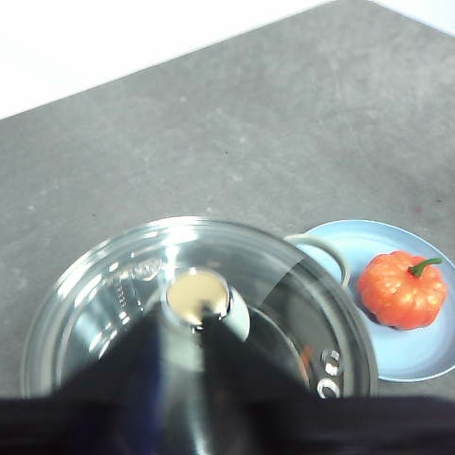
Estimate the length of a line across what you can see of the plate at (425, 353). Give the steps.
Actual size: about 19.4 cm
Opposite edges: (369, 221), (445, 373)
Apparent size = sqrt((445 - 369)^2 + (373 - 221)^2) = 170 px
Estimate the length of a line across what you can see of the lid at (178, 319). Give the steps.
Actual size: about 24.0 cm
Opposite edges: (26, 343), (345, 294)
Apparent size = sqrt((345 - 26)^2 + (343 - 294)^2) = 323 px
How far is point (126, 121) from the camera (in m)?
0.714
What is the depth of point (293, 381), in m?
0.083
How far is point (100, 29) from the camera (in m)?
0.730
